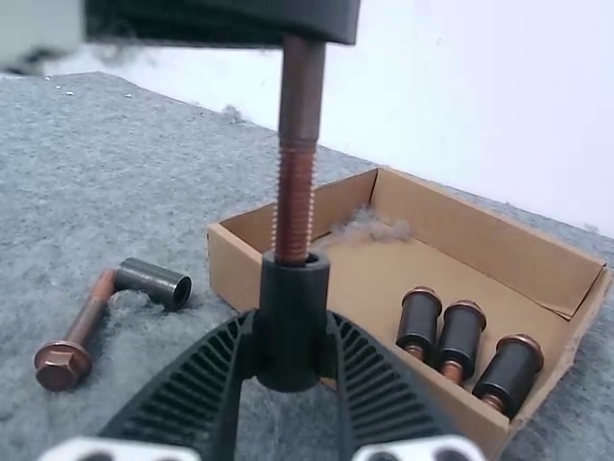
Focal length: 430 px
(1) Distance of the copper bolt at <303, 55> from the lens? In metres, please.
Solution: 0.100 m.
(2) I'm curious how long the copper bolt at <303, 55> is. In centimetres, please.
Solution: 5.3 cm.
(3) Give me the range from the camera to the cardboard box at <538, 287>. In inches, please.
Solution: 11.2 in.
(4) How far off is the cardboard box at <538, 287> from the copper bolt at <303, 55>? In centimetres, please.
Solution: 24.9 cm.
